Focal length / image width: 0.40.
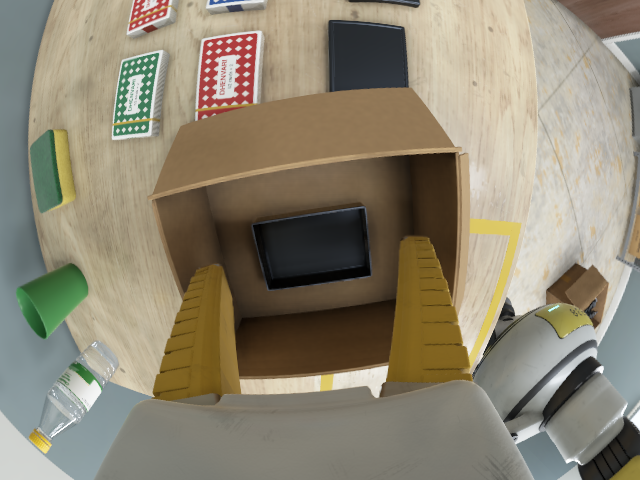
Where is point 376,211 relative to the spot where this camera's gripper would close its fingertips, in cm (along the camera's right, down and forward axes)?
(5.6, -4.5, 5.5)

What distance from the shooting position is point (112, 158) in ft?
0.658

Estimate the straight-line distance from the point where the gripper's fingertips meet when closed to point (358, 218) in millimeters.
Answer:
78

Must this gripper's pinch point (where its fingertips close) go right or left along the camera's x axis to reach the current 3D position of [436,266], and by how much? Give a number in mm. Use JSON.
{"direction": "right", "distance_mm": 60}

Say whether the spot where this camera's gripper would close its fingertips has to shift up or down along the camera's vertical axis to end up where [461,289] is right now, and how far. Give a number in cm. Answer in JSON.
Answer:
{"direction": "down", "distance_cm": 2.2}

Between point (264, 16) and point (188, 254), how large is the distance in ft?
0.721

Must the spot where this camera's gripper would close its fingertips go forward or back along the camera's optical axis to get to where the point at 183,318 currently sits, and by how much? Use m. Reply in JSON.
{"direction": "back", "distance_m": 0.070}

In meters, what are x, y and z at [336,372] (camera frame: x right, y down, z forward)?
(0.012, 0.099, 0.172)

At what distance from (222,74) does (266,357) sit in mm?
241

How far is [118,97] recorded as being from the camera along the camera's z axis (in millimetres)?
167

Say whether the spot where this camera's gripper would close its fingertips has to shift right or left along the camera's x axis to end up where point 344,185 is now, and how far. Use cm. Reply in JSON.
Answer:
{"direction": "right", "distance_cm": 2.6}

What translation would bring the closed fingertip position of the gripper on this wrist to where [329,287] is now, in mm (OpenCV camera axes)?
(15, 27, 79)

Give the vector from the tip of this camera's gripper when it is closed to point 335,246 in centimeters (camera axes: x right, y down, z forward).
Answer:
(1.9, -1.4, 6.3)

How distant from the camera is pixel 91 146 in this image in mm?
193

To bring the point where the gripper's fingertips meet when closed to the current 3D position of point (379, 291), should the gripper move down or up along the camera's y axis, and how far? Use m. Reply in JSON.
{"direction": "down", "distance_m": 0.032}

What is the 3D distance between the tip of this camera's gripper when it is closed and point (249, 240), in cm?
8.8

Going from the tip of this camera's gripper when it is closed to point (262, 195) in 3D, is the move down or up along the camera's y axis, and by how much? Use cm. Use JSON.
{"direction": "up", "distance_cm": 5.9}

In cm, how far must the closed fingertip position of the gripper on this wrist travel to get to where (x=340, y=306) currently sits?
10.2

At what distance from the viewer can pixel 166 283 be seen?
24.7 cm

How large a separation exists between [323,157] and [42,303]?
1.134 feet
